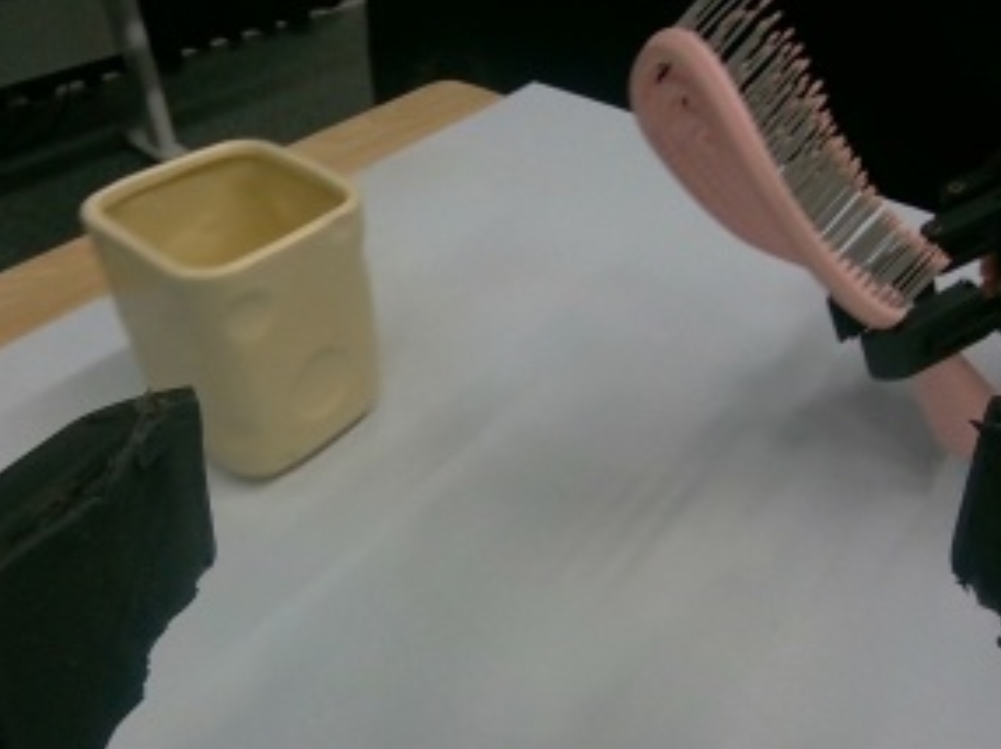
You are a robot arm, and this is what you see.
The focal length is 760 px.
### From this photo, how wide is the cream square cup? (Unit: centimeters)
about 10.0 cm

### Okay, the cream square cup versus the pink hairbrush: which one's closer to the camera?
the pink hairbrush

